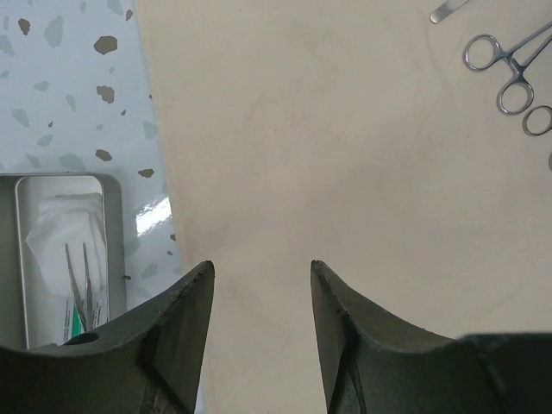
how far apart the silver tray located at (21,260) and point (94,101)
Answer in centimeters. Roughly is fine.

15 cm

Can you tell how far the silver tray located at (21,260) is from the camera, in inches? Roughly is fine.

11 in

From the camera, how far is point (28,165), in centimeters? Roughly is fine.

27 cm

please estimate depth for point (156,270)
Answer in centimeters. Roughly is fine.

29 cm

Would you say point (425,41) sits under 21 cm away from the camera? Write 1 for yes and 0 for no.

0

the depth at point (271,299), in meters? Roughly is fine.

0.29 m

